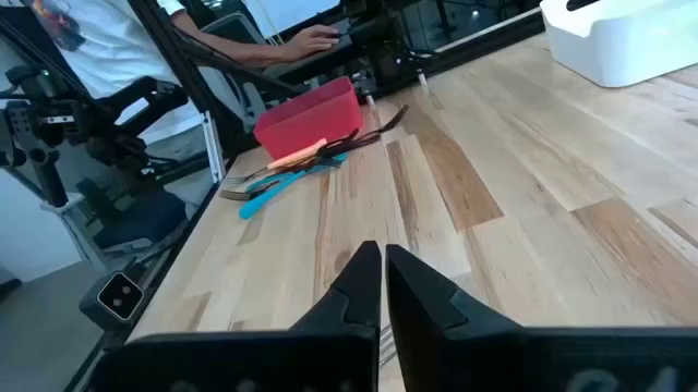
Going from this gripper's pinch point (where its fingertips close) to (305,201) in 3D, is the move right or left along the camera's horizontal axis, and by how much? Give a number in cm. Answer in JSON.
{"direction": "left", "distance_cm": 7.7}

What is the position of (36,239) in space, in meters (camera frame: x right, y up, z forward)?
(-2.198, -0.302, 2.403)

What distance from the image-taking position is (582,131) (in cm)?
36.2

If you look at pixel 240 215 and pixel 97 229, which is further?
pixel 97 229

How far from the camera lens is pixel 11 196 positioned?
2.244m

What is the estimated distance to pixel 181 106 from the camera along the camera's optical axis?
2.489ft

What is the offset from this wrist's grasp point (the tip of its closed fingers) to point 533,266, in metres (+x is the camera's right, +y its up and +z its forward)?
(0.119, -0.033, 0.146)

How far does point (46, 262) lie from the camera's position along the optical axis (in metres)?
2.496

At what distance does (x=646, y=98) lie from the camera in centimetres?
36.5

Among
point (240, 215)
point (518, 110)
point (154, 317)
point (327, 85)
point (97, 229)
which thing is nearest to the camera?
point (154, 317)

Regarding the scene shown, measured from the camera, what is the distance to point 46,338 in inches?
75.97

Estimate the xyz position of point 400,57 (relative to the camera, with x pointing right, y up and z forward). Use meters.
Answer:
(0.089, 0.274, 0.696)

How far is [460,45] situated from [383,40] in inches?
7.08

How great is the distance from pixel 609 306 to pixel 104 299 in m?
0.465

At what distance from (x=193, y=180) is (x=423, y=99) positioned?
0.535 meters

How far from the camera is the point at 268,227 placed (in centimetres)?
45.5

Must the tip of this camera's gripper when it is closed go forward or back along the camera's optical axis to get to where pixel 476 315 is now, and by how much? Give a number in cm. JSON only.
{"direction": "back", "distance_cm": 4.6}

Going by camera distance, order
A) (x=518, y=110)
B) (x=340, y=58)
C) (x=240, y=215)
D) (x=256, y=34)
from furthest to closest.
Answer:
(x=256, y=34) → (x=340, y=58) → (x=240, y=215) → (x=518, y=110)

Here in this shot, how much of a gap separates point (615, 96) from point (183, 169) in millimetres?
789

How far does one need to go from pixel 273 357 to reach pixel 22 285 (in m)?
3.744

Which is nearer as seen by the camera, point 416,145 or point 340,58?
point 416,145

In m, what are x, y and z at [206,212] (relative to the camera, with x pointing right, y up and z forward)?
(-0.242, -0.029, 0.571)

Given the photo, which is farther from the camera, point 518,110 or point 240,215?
point 240,215

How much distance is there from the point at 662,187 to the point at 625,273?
0.306ft

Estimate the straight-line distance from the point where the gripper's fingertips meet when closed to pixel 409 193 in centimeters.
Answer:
29.0

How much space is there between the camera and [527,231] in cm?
28.4

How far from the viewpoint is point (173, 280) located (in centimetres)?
43.5
